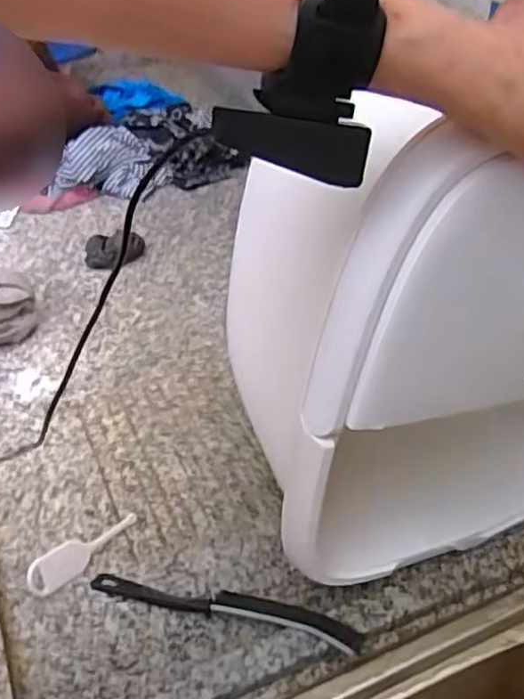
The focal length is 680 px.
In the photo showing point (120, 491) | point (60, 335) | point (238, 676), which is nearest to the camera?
point (238, 676)

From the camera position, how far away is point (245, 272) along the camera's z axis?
1.842ft

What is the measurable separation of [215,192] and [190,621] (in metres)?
0.742

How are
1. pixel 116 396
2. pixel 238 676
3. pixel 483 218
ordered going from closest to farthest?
pixel 483 218 → pixel 238 676 → pixel 116 396

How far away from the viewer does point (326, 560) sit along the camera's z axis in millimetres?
512

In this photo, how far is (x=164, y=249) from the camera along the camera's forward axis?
981mm

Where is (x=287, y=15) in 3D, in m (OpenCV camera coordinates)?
(0.010, -0.123, 0.258)

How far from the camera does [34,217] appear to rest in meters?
1.039

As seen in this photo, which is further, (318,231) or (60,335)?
(60,335)

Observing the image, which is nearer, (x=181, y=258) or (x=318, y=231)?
(x=318, y=231)

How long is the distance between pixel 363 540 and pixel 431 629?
0.095 m

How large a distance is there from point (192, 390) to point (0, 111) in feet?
1.928

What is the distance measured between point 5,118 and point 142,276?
36.3cm

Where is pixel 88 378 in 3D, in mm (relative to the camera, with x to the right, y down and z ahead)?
(-188, 33, 764)

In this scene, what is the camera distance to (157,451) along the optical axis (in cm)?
68.7

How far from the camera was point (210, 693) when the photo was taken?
48.8 cm

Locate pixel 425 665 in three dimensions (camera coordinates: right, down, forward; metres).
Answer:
(0.130, 0.251, 0.523)

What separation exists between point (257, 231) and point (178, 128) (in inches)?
26.31

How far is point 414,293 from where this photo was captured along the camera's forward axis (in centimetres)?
37.4

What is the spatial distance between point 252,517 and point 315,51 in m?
0.449

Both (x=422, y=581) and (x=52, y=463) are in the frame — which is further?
(x=52, y=463)

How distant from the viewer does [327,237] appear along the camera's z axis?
1.635ft

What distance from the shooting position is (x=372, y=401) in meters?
0.402
